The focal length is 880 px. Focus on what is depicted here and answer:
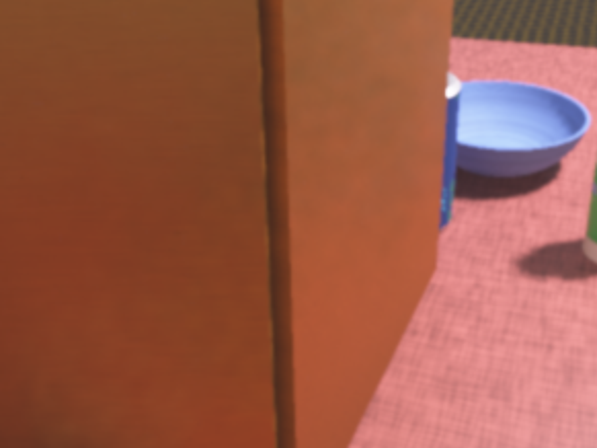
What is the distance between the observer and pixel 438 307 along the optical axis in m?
0.627

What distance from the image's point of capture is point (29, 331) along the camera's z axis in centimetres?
37.5

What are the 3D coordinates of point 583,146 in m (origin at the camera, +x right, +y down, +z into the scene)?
(0.264, -0.073, 0.837)

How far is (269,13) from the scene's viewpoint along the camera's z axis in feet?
1.031

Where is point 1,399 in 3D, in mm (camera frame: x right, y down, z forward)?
(-136, 80, 396)

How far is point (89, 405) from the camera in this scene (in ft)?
1.300

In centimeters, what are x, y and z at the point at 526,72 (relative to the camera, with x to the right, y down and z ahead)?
(25.4, -17.0, 99.9)

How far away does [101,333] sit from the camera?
37.5 cm

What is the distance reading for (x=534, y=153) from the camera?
73.5 cm

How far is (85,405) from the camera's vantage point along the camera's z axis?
1.300 feet

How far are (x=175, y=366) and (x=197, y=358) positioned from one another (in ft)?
0.037

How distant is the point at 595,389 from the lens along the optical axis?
1.821 feet

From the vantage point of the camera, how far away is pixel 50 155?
0.331 metres
